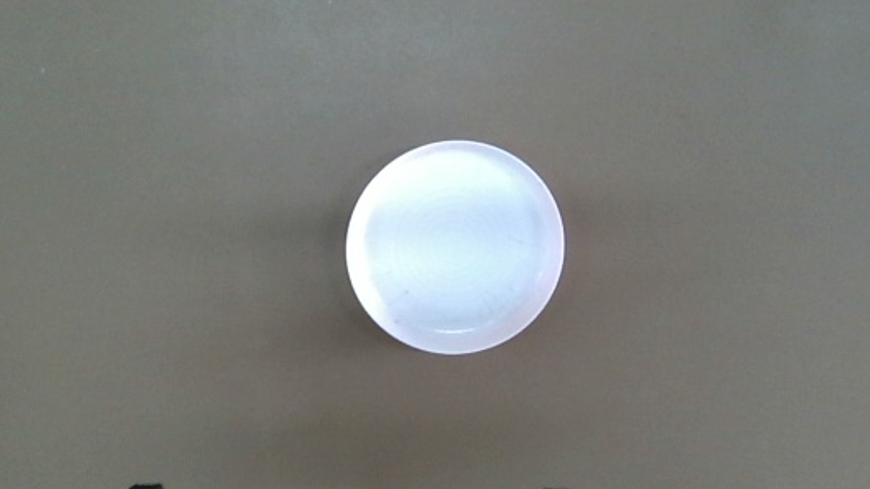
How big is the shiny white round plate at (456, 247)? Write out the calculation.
Physical span ≈ 18.6 cm
Edges: (377, 324), (532, 170)
Span in pixels = sqrt((532 - 377)^2 + (324 - 170)^2) = 218 px
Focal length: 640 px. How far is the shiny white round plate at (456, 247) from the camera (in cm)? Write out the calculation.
Depth = focal length * physical span / span in pixels = 640 * 18.6 / 218 = 54.6 cm
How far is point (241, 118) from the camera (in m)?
0.532
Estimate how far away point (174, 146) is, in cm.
53.7
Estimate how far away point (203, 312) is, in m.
0.572
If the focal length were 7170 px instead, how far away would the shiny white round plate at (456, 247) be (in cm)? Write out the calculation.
Depth = focal length * physical span / span in pixels = 7170 * 18.6 / 218 = 611.8 cm
